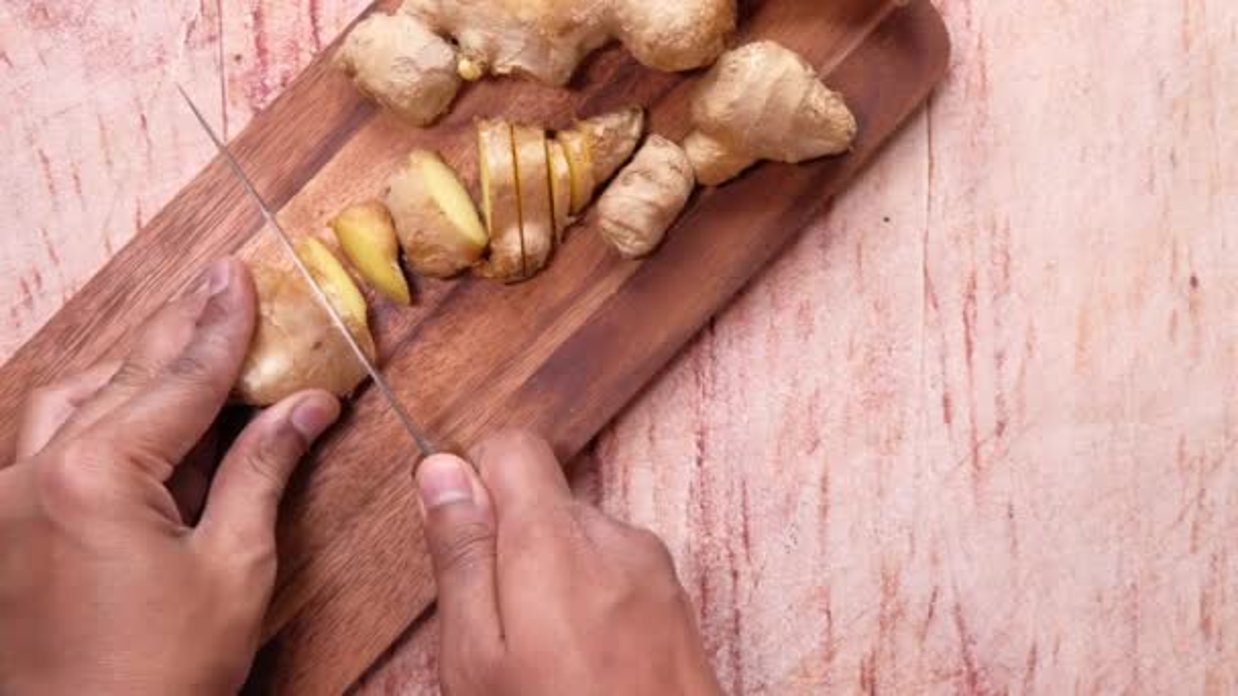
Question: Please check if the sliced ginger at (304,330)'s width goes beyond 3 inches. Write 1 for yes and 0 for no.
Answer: 0

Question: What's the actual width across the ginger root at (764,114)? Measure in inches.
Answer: The width across the ginger root at (764,114) works out to 1.6 inches.

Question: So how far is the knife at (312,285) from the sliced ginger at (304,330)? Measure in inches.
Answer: Going straight from the knife at (312,285) to the sliced ginger at (304,330) covers 0.6 inches.

